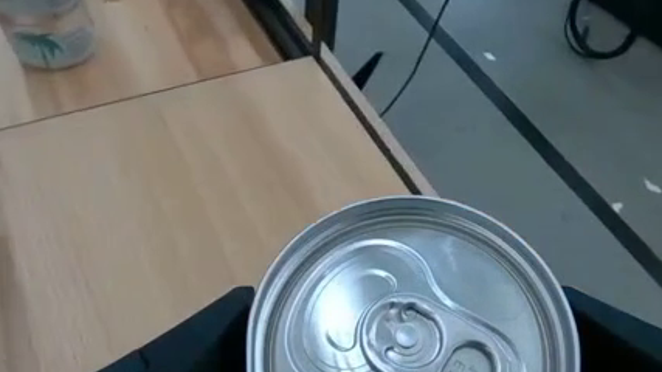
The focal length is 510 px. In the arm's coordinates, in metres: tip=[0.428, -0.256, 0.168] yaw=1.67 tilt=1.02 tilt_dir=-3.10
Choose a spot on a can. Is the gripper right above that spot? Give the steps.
Can: pixel (413, 343)
Going straight down, the gripper lands at: (411, 304)
Offset right in the picture: about -0.005 m
Offset up in the picture: about -0.019 m
Picture right, in the arm's axes = (cos(yaw), sin(yaw)) = (cos(1.67), sin(1.67)) = (-0.099, 0.995)
Picture up, in the arm's axes = (-sin(yaw), cos(yaw)) = (-0.995, -0.099)
Move = offset right * picture right + offset up * picture up = -0.005 * (-0.099, 0.995) + (-0.019) * (-0.995, -0.099) = (0.019, -0.003) m
Target = tip + move = (0.428, -0.256) + (0.019, -0.003) = (0.447, -0.259) m
Distance to move = sqrt(0.019^2 + (-0.003)^2) = 0.019 m
Lined up (within 0.02 m)? 0.019 < 0.02, so yes
